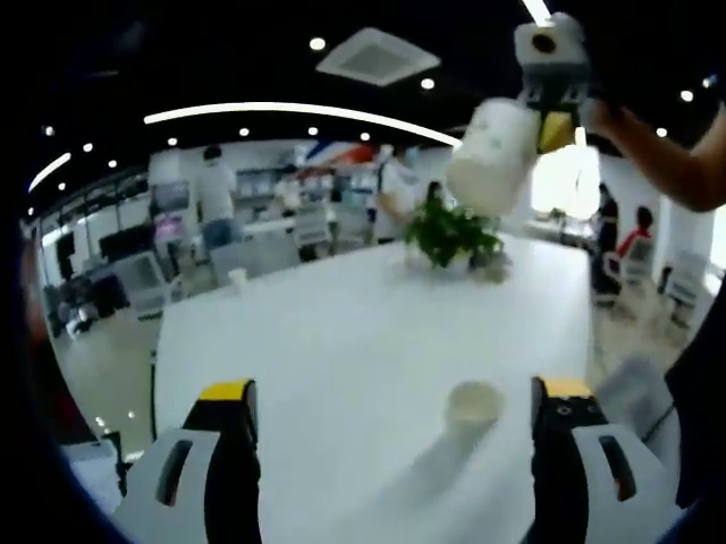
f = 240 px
Prompt: depth check: the point at (505, 347) vs the point at (391, 245), which is farther
A) the point at (391, 245) B) the point at (505, 347)
Response: A

Prompt: Which of the two, the point at (354, 139) or the potted plant located at (454, 235), is further from the camera?
A) the potted plant located at (454, 235) B) the point at (354, 139)
Response: B

Prompt: Compare the depth of the point at (323, 365) and the point at (305, 334). Which is farther?
A) the point at (305, 334) B) the point at (323, 365)
Response: A

Prompt: Please report the distance between the lens and the point at (478, 341).
A) 106.9 centimeters B) 54.5 centimeters C) 27.8 centimeters
Response: B

Prompt: How much distance separates the camera from the point at (447, 329)?
A) 60.9 centimeters B) 136.9 centimeters C) 205.1 centimeters D) 91.3 centimeters
Response: A

Prompt: I need the actual distance from the potted plant located at (454, 235) to the point at (305, 334), not the on-screen one.
A) 9.6 centimeters B) 17.6 centimeters C) 32.3 centimeters D) 59.1 centimeters
Response: D

